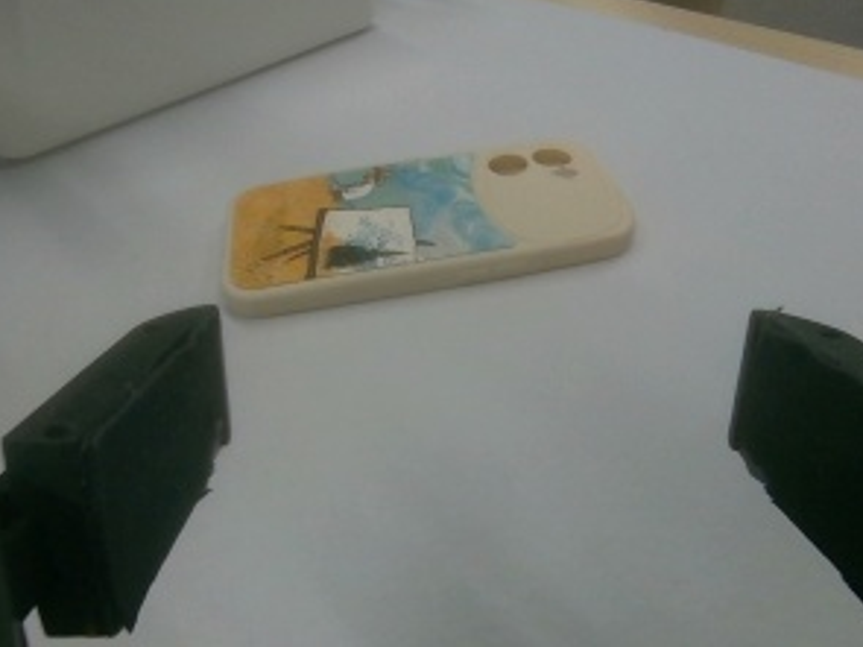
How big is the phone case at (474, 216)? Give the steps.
Physical size ≈ 16.5 cm
Endpoints: (227, 256), (620, 193)
Apparent size = √((620 − 227)² + (256 − 193)²) = 398 px
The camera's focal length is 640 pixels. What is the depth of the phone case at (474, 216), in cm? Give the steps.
Depth = focal length × physical size ÷ apparent size = 640 × 16.5 ÷ 398 = 26.5 cm
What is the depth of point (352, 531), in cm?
18.1
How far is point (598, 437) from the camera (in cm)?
19.8
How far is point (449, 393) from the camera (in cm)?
21.3
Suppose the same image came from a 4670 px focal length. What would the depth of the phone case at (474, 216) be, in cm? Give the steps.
Depth = focal length × physical size ÷ apparent size = 4670 × 16.5 ÷ 398 = 193.6 cm
